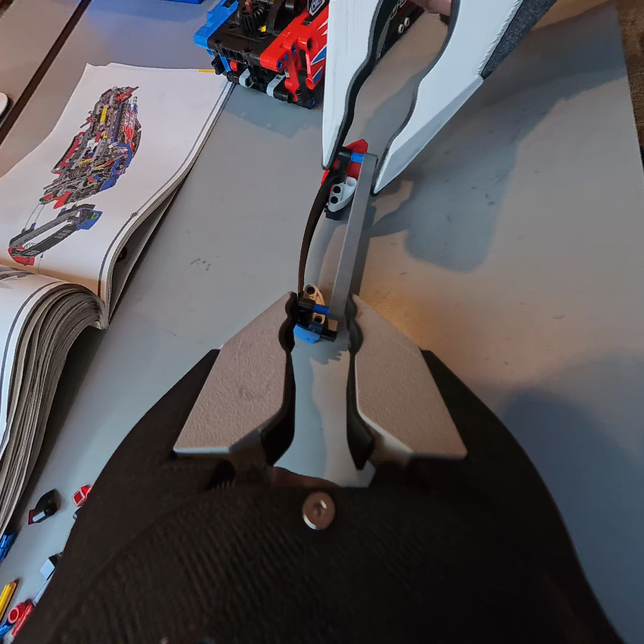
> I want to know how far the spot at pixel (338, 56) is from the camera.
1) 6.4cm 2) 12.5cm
2
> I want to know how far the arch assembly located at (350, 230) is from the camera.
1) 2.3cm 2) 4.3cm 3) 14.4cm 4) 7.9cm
3
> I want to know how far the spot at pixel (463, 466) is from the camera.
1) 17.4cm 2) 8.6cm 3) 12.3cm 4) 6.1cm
4
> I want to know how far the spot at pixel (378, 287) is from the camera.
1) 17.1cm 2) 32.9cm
1
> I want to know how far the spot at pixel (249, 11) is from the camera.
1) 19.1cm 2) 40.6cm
1
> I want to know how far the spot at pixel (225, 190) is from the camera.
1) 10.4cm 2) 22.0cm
2
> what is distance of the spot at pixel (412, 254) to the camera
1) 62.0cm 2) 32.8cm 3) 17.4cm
3
